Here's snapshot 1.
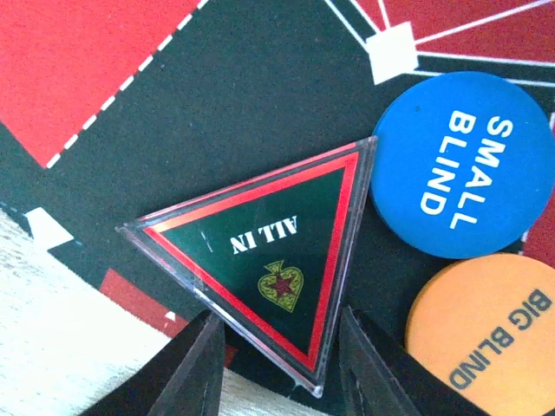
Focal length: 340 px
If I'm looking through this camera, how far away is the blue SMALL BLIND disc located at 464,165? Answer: 8.8 cm
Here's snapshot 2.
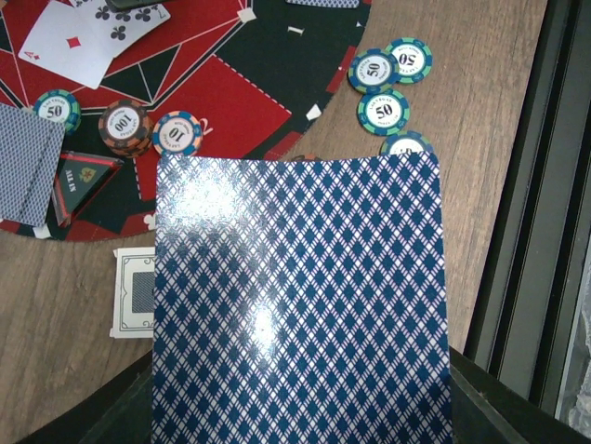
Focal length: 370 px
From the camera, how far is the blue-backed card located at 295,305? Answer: 7.3 cm
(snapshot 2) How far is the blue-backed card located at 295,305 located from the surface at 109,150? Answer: 28.5 cm
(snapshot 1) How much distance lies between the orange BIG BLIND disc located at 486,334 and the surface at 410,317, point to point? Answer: 2.1 cm
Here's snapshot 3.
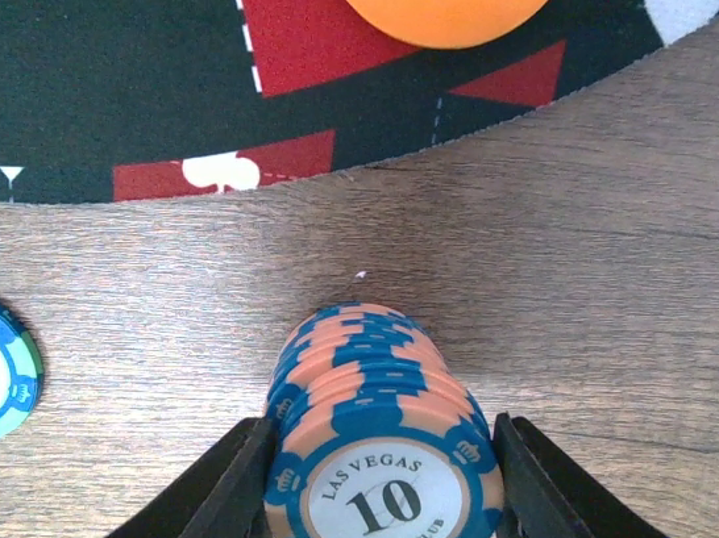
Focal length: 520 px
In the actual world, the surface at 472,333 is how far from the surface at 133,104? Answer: 8.7 cm
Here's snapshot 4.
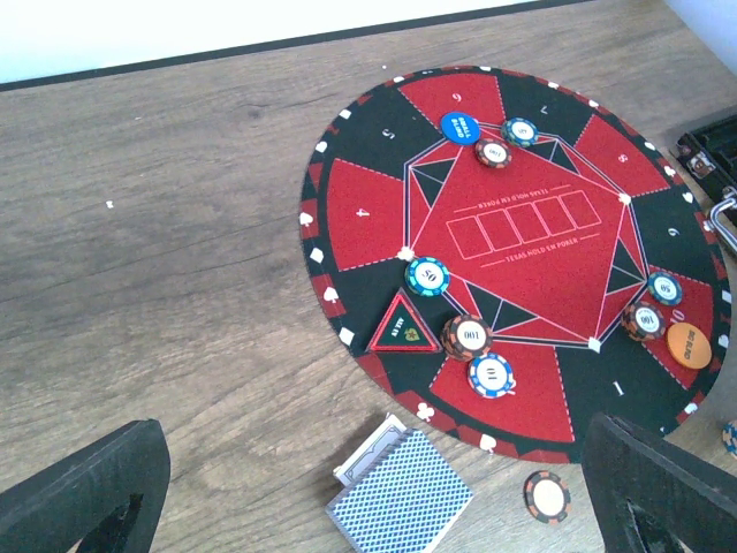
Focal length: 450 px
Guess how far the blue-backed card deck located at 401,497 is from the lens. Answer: 32.1 cm
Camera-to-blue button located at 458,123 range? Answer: 53.8 cm
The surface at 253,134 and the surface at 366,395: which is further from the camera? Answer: the surface at 253,134
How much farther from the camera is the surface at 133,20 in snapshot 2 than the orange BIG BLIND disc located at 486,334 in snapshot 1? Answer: 22.5 cm
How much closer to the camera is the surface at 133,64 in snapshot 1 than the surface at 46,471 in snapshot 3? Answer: 4.1 cm
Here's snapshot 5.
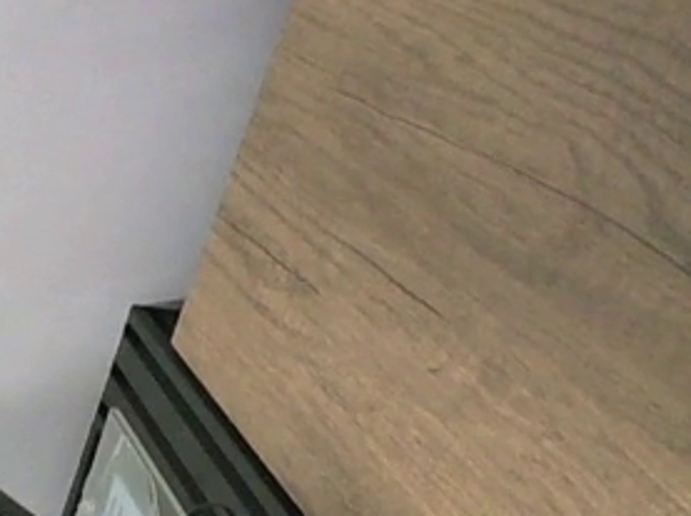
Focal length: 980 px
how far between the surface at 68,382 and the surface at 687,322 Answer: 43.1 cm
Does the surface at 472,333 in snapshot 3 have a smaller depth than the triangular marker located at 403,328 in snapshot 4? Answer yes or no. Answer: yes
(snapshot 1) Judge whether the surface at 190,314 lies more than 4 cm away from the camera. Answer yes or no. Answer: yes
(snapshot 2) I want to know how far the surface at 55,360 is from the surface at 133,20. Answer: 28.8 cm
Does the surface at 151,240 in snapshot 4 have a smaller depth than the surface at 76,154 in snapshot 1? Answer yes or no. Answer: no
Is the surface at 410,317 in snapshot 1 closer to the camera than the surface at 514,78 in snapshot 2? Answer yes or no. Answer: yes
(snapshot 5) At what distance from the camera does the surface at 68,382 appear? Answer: 62.2 cm
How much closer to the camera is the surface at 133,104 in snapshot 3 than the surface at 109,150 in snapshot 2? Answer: 19.9 cm
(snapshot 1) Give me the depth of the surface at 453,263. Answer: 9.3 cm
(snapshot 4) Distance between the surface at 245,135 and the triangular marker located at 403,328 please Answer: 26.7 cm
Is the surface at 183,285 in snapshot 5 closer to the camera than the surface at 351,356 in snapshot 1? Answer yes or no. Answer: no
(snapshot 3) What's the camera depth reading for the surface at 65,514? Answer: 13.7 cm
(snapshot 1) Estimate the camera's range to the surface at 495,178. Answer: 8.7 cm
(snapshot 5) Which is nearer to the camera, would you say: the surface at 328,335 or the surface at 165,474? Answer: the surface at 328,335
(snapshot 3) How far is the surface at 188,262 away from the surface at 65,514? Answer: 8.0 cm
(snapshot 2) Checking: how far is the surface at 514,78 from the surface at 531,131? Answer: 4.5 cm
